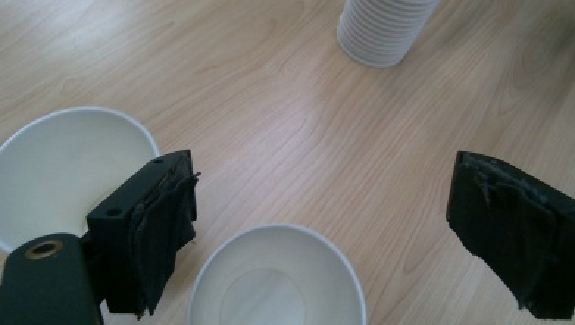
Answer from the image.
true distance pixel x=522, y=234 to pixel x=12, y=193 = 197 mm
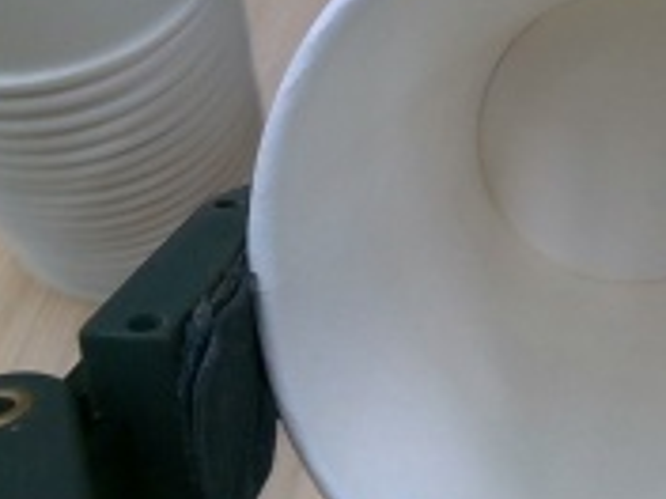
true distance pixel x=486, y=391 to pixel x=217, y=107 = 98 mm
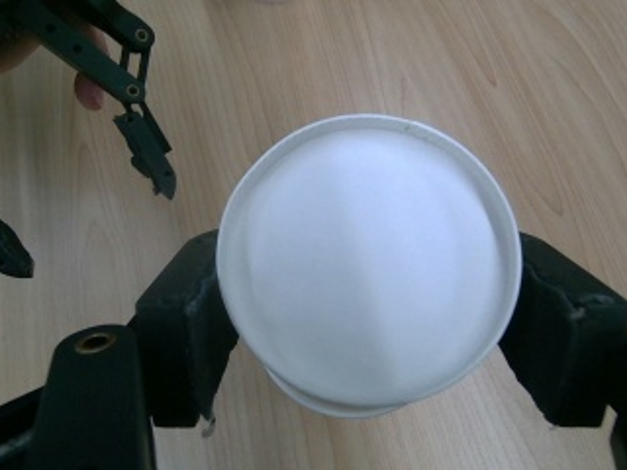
true distance pixel x=87, y=204 to pixel x=573, y=124 = 324 mm
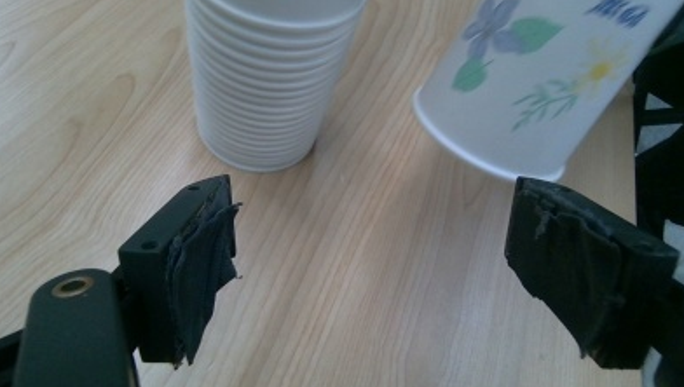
true distance pixel x=166, y=79 to pixel x=410, y=95 = 165 mm
